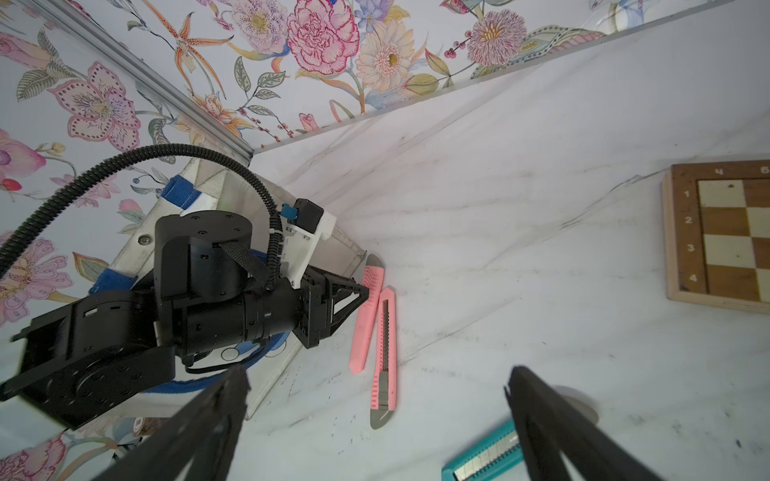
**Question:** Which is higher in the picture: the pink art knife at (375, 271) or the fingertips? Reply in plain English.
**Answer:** In the picture, the pink art knife at (375, 271) appears higher than the fingertips.

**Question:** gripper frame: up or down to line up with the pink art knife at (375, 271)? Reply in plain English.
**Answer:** For pointing at the pink art knife at (375, 271), the required vertical shift in the gripper's own frame is down.

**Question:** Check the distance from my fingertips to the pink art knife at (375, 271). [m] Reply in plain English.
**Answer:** Distance from the claw tips to the pink art knife at (375, 271) is estimated at 0.312 m.

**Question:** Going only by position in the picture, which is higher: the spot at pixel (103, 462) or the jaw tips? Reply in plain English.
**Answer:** The jaw tips are higher in the picture.

